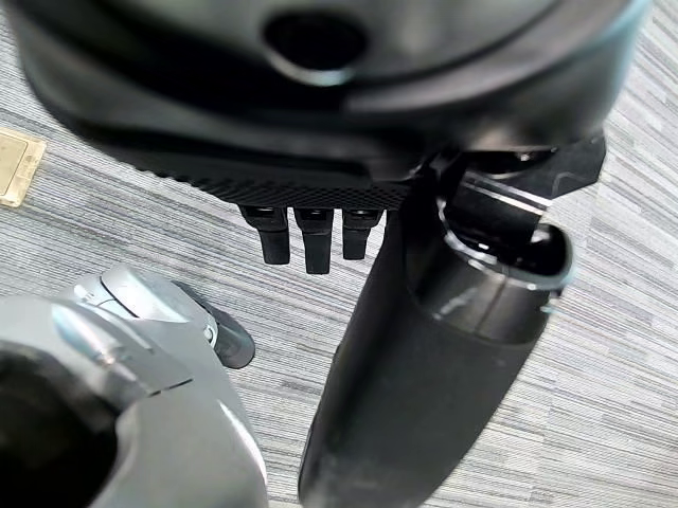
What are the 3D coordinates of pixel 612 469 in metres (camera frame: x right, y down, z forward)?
(0.672, 0.528, 0.827)

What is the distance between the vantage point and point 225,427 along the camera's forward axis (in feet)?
0.611

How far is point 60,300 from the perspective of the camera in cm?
17.6

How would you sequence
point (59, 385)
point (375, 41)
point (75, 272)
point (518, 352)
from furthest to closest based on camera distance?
1. point (75, 272)
2. point (59, 385)
3. point (518, 352)
4. point (375, 41)

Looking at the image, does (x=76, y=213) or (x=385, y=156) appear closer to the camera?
(x=385, y=156)

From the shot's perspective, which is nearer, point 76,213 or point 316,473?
point 316,473

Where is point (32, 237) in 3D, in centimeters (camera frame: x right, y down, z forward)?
(-47.5, -4.3, 46.9)

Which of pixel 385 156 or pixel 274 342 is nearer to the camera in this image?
pixel 385 156

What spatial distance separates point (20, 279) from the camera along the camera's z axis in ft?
1.521

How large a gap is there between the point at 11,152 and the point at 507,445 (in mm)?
1053

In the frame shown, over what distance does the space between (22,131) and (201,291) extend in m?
0.345

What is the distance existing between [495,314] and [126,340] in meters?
0.190

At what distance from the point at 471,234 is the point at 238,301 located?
1.744ft

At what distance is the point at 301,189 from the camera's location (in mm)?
78

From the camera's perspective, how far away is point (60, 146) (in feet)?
1.569

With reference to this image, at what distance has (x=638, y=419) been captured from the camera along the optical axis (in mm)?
853

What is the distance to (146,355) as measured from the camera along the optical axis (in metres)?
0.176

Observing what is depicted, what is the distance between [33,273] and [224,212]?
282 millimetres

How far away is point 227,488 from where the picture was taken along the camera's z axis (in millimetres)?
173

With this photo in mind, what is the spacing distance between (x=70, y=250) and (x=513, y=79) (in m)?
0.626

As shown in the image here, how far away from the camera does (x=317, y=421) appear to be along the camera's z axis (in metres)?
0.102

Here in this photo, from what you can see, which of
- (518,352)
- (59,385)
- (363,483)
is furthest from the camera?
(59,385)

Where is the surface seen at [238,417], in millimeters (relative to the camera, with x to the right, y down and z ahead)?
(-74, 96, 205)
